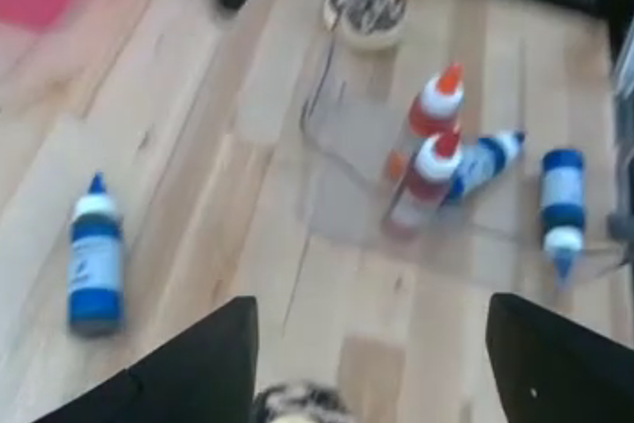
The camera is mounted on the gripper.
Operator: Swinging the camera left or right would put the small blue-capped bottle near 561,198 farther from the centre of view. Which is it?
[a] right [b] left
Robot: [b]
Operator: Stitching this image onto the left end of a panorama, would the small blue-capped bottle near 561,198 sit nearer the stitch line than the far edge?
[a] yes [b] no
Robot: [a]
